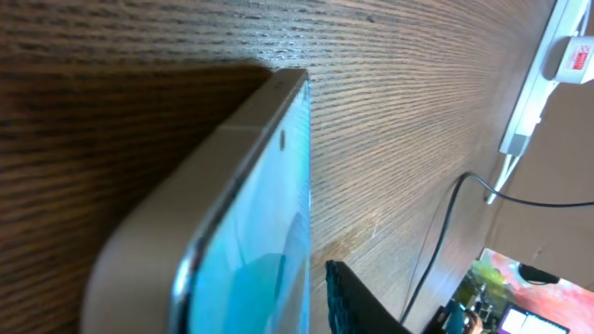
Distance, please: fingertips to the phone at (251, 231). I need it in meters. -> 0.042
